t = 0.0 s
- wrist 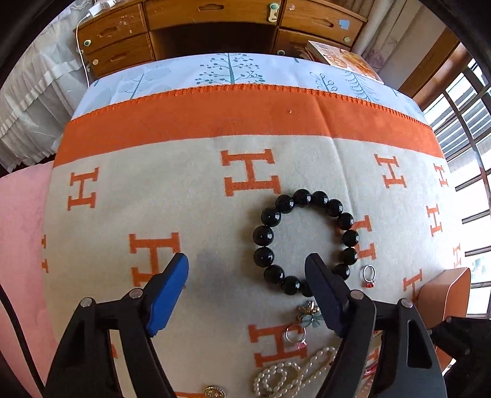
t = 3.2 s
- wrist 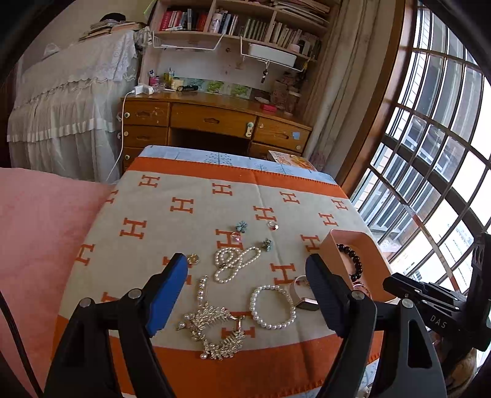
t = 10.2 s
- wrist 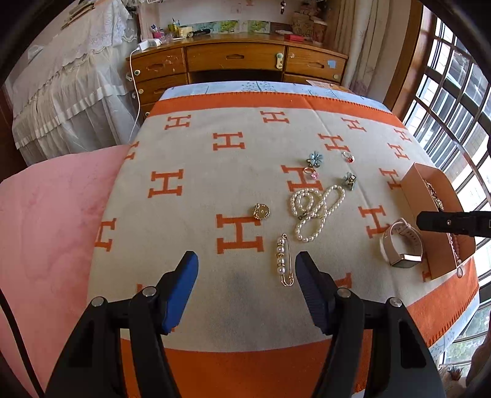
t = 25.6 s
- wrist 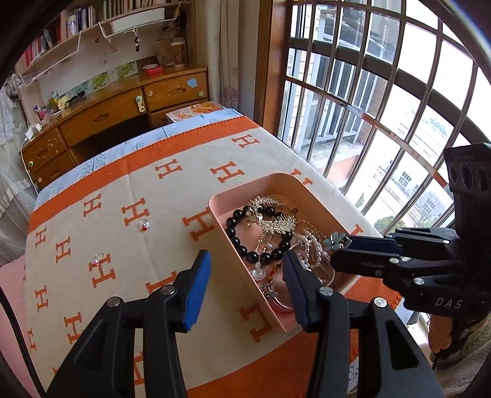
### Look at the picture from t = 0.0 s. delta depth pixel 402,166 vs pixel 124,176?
1.2 inches

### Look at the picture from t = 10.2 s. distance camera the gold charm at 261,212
7.9 inches

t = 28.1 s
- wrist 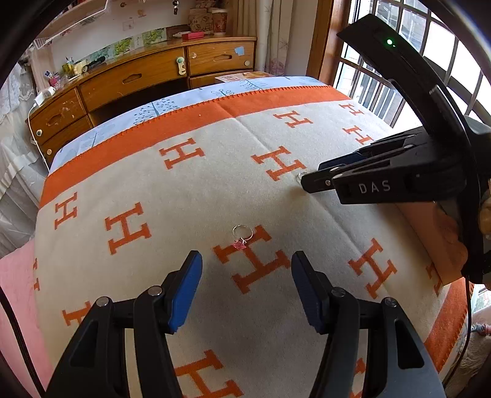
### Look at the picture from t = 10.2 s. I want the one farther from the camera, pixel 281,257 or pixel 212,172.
pixel 212,172

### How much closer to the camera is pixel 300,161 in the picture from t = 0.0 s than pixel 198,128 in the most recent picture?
2.9 inches

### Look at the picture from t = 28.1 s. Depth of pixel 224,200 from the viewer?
6.8 inches

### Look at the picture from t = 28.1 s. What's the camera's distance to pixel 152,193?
6.9 inches

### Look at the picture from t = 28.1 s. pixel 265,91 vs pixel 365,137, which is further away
pixel 265,91

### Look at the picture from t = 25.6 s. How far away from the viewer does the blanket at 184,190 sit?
11.9 inches

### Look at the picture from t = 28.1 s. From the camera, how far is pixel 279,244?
5.9 inches

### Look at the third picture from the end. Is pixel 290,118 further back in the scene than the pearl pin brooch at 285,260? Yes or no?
yes

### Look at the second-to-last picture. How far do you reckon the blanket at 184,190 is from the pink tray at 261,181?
5.1 inches

